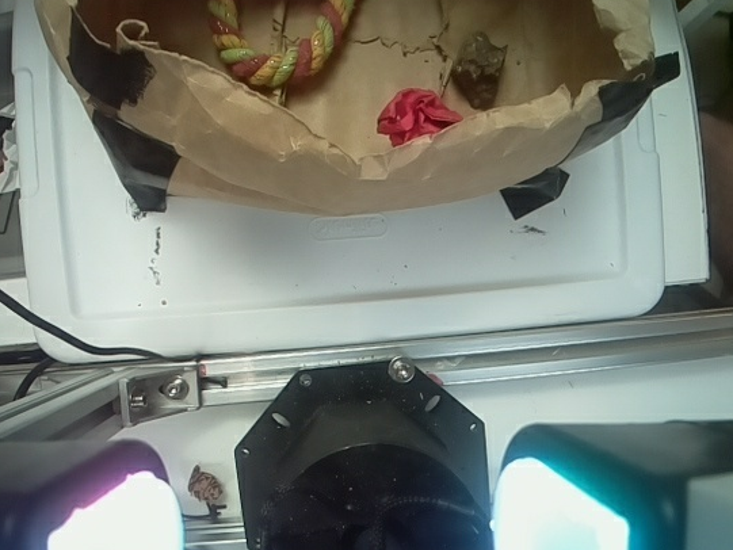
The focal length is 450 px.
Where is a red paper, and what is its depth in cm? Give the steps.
Location: (416, 117)
Opposite edges: (378, 126), (443, 103)
Apparent size = √((443 − 378)² + (126 − 103)²) = 69 px
Actual size ≈ 3.8 cm
Depth = focal length × actual size / apparent size = 450 × 3.8 / 69 = 24.8 cm
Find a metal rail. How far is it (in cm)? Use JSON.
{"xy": [478, 359], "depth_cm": 29.4}
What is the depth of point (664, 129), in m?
0.288
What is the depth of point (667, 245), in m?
0.291
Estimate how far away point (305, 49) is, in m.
0.262
